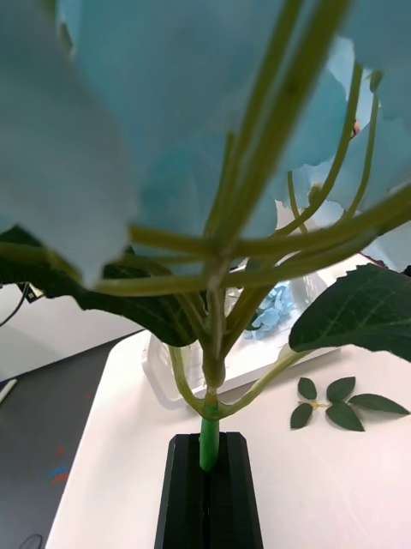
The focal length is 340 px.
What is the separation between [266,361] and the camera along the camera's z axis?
63.3 centimetres

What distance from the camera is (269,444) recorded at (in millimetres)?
487

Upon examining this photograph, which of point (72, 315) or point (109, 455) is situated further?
point (72, 315)

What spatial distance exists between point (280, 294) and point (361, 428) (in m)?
0.30

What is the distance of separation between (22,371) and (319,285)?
3163mm

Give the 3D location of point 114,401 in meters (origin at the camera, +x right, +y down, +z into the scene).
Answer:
(-0.194, 0.280, 0.750)

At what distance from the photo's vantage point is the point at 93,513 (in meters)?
0.51

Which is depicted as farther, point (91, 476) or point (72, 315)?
point (72, 315)

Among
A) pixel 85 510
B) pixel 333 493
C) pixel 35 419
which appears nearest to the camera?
pixel 333 493

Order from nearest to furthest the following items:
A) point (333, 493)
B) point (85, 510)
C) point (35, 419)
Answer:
point (333, 493) → point (85, 510) → point (35, 419)

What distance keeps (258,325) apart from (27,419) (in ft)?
7.66

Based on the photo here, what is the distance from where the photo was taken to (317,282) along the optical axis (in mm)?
635

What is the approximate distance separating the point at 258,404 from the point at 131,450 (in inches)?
9.48

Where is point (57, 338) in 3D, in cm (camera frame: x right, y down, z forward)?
(-123.1, 53.9, 288.2)

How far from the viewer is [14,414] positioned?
2.50 metres

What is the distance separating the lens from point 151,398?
0.70 metres

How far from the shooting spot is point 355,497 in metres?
0.38

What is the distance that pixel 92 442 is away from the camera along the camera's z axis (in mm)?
660

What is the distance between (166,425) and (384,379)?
37.4 centimetres

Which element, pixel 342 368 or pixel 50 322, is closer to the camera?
pixel 342 368

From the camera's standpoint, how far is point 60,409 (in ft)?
7.54

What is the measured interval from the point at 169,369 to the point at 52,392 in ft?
7.50

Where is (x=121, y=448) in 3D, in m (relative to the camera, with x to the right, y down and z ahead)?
(-0.146, 0.315, 0.611)
